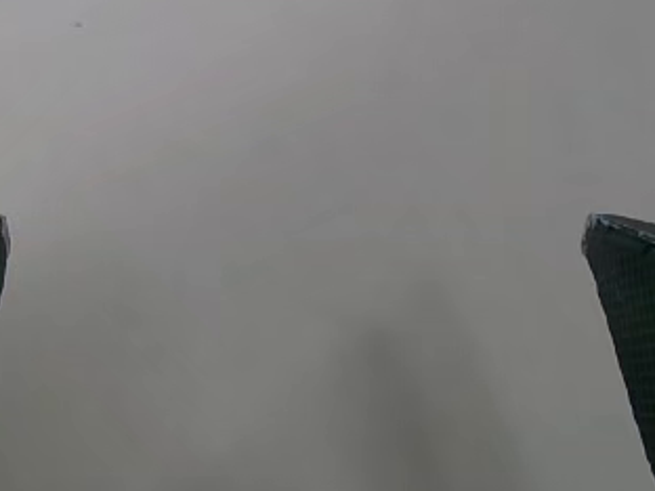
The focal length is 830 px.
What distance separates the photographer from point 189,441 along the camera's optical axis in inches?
4.84

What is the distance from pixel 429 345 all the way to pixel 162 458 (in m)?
0.044

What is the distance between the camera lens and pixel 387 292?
140 mm

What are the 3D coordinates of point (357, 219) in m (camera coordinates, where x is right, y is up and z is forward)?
(0.005, 0.005, 0.148)

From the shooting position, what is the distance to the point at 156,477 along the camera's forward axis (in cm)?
11.8

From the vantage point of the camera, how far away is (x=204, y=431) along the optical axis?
124mm

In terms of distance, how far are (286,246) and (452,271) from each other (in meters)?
0.028

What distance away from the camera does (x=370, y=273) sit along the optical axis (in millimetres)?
142

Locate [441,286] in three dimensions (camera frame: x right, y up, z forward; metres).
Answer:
(0.018, -0.006, 0.140)

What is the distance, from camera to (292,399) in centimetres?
12.9

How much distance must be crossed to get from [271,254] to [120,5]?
3.15 inches

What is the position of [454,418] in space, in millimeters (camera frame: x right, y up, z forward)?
(18, -25, 128)

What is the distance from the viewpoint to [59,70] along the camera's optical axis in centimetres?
17.3

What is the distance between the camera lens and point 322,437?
126 millimetres

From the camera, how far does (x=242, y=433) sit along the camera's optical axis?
126 millimetres
